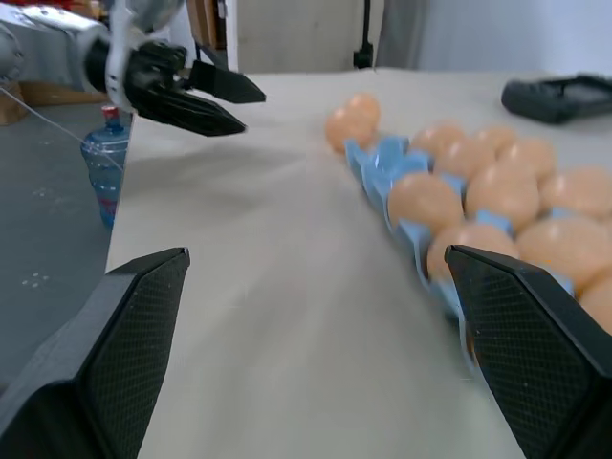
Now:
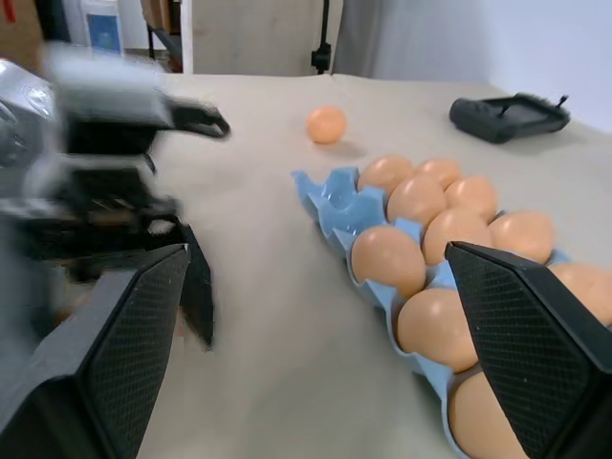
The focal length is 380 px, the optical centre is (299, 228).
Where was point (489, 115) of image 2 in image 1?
[546, 95]
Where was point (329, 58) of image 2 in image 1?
[371, 57]
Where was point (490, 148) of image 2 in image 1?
[547, 129]
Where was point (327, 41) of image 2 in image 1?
[369, 41]
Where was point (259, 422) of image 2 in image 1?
[303, 367]
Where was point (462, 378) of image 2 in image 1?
hidden
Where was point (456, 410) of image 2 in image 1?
hidden
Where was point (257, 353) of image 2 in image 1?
[301, 305]
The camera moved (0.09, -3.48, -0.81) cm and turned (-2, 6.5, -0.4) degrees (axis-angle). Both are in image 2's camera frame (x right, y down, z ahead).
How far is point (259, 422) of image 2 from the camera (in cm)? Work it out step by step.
Same point in image 1: (303, 367)
Lens distortion: small
Without the rotation = (303, 367) rotated by (2, -6.5, 0.4) degrees = (259, 353)
Disparity in y = 353 - 422 = -69 px
Pixels from centre = 353 - 228 = 125 px
Depth = (focal length * move down - pixels from centre * move ahead) / disparity = (380 * (-3.48) - 125 * (-0.81)) / (-69) = (-1322.4 - (-101.25)) / (-69) = -1221.15 / (-69) = 17.7 cm
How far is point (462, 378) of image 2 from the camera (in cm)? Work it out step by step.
Same point in image 1: hidden, so can't triangulate
Depth by eye: about 17.7 cm
